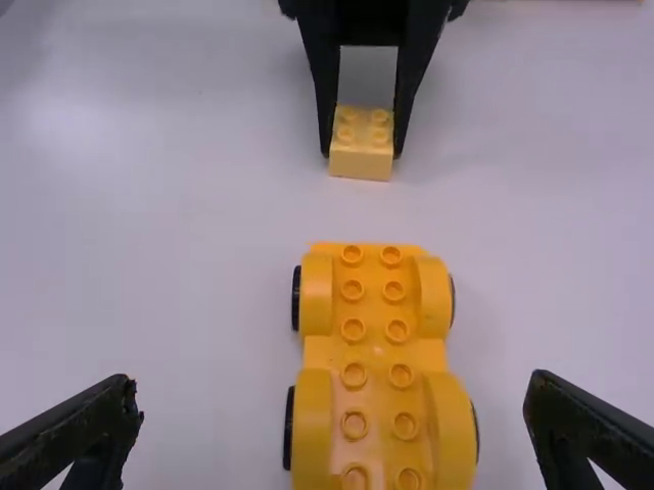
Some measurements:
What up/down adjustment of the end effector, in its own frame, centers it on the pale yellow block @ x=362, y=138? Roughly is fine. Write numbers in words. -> up: thirty-four millimetres
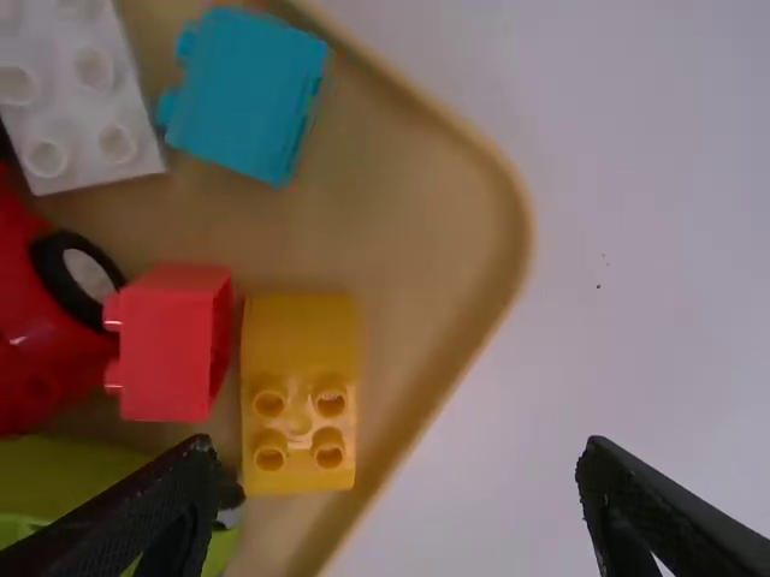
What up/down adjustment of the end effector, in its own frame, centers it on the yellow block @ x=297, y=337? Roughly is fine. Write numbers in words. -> up: five millimetres
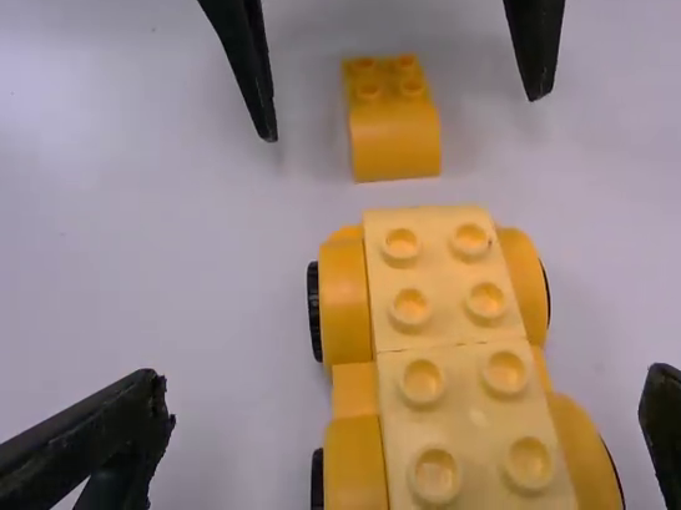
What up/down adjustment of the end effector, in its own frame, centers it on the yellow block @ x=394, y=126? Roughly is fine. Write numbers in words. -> up: twenty-six millimetres
